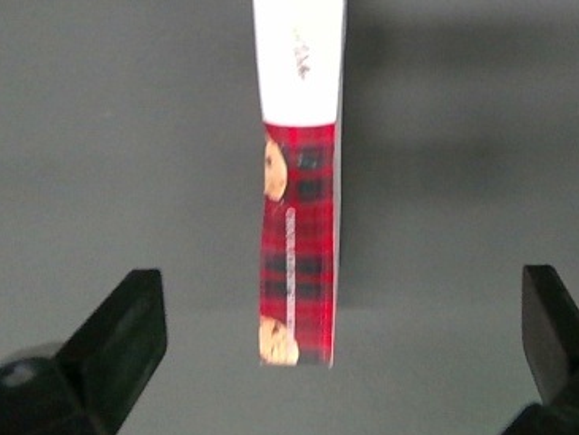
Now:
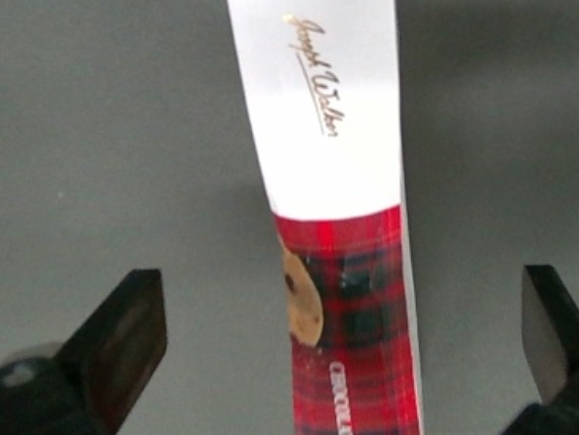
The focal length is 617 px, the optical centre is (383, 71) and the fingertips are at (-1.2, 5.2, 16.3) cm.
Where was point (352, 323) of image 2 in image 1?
[302, 186]
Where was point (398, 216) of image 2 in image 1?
[334, 129]
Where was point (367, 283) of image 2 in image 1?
[312, 164]
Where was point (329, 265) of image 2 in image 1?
[292, 152]
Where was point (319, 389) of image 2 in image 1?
[278, 227]
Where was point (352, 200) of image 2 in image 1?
[309, 115]
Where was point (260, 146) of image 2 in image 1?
[261, 84]
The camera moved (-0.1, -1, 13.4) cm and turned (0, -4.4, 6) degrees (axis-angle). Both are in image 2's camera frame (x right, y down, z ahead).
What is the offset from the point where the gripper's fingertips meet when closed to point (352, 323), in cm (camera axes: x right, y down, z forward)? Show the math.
Match in image 1: (302, 186)
Lens distortion: small
Without the rotation = (302, 186) rotated by (0, 4.4, -6) degrees = (362, 191)
Parallax in y = 191 − 323 = -132 px
Pixels from centre = 191 − 71 = 120 px
Depth = (focal length × move down − pixels from centre × move ahead) ÷ parallax = (617 × (-1) − 120 × 13.4) ÷ (-132) = (-617 − 1608) ÷ (-132) = -2225 ÷ (-132) = 16.9 cm
Right of the camera = (x − centre x) × depth ÷ focal length = (352 − 383) × 16.9 ÷ 617 = -0.8 cm
Down from the camera = (y − centre y) × depth ÷ focal length = (323 − 71) × 16.9 ÷ 617 = 6.9 cm
From the fingertips = (right, down, depth) − fingertips = (-0.8, 6.9, 16.9) − (-1.2, 5.2, 16.3) = (0.4, 1.7, 0.6) cm
Would closing now pinch that exact spot? maybe
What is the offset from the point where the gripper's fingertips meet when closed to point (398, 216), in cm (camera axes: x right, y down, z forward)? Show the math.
Match in image 1: (334, 129)
Lens distortion: small
Without the rotation = (334, 129) rotated by (0, 4.4, -6) degrees = (388, 131)
Parallax in y = 131 − 216 = -85 px
Pixels from centre = 131 − 71 = 60 px
Depth = (focal length × move down − pixels from centre × move ahead) ÷ parallax = (617 × (-1) − 60 × 13.4) ÷ (-85) = (-617 − 804) ÷ (-85) = -1421 ÷ (-85) = 16.7 cm
Right of the camera = (x − centre x) × depth ÷ focal length = (398 − 383) × 16.7 ÷ 617 = 0.4 cm
Down from the camera = (y − centre y) × depth ÷ focal length = (216 − 71) × 16.7 ÷ 617 = 3.9 cm
From the fingertips = (right, down, depth) − fingertips = (0.4, 3.9, 16.7) − (-1.2, 5.2, 16.3) = (1.6, -1.3, 0.4) cm
Would closing now pinch that exact spot? maybe
